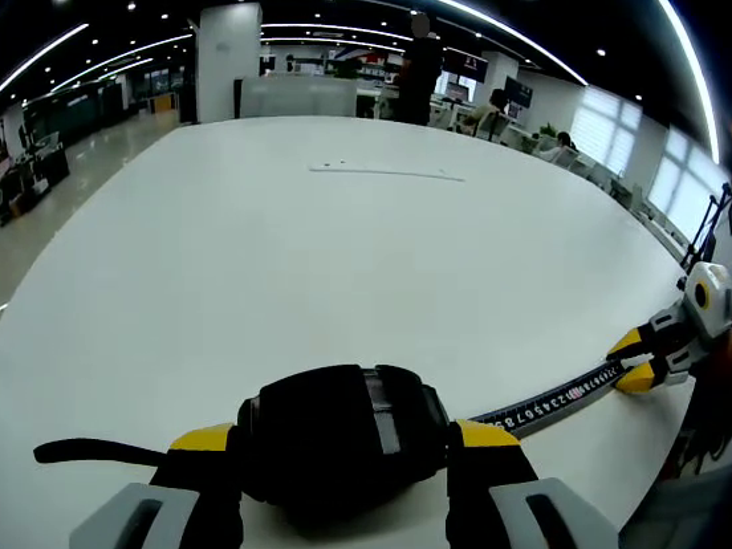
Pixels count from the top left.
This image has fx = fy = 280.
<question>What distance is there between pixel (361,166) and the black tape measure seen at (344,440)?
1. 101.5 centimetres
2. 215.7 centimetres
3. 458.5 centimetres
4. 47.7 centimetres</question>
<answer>4.</answer>
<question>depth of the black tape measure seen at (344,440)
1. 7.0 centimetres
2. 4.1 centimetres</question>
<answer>1.</answer>
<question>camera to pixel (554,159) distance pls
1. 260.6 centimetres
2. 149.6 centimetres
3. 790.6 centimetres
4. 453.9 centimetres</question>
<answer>1.</answer>
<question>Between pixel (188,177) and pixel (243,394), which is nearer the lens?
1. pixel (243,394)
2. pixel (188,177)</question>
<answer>1.</answer>
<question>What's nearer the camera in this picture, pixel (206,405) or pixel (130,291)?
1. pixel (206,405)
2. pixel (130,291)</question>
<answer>1.</answer>
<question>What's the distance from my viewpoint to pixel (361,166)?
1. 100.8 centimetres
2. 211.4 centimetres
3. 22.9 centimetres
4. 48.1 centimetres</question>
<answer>4.</answer>
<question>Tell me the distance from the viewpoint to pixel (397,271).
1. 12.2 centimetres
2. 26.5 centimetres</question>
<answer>2.</answer>
